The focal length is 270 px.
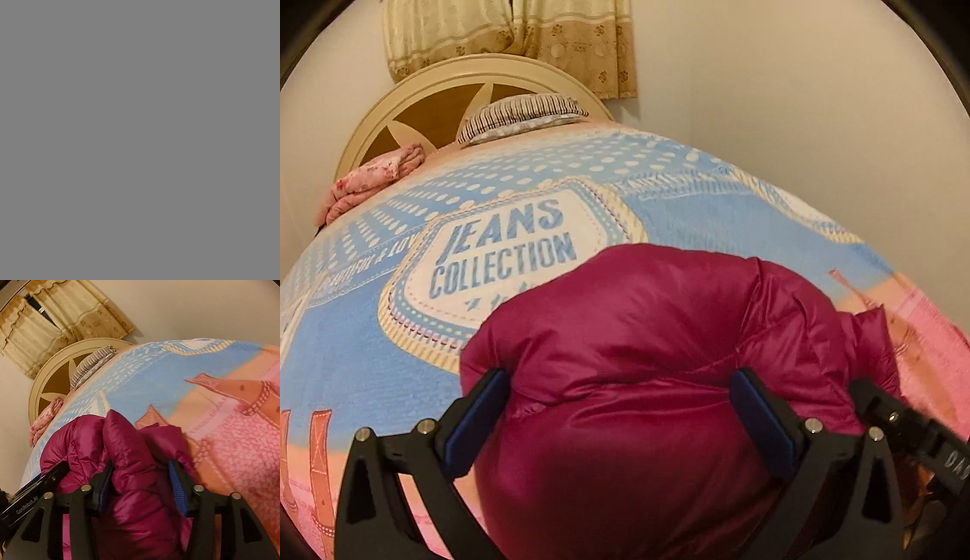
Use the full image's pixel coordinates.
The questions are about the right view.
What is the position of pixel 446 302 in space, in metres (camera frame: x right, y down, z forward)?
(-0.189, 0.012, 0.248)

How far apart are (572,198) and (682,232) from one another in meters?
0.188

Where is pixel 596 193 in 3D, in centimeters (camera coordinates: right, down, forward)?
(-3.2, -16.3, 41.2)

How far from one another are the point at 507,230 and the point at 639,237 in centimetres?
18.4

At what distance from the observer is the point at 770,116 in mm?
1000

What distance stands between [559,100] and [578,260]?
1170 millimetres

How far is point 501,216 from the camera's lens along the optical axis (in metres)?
0.378

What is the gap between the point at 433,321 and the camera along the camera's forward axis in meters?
0.225

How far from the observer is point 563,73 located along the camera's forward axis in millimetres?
1075

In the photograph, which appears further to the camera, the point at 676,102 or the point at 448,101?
the point at 676,102

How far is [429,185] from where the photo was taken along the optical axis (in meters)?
0.576

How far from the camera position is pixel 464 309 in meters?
0.241

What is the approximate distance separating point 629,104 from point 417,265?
5.384ft

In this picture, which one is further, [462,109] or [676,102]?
[676,102]

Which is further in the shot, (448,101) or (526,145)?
(448,101)

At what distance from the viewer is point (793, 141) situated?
95.0cm

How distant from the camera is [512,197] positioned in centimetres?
42.8

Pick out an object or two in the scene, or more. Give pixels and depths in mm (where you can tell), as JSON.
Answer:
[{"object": "striped pillow", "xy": [522, 115], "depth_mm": 976}, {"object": "magenta puffer jacket", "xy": [645, 323]}, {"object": "folded pink cloth", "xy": [375, 176]}, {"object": "cream headboard", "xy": [421, 103]}, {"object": "curtain", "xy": [507, 39]}]
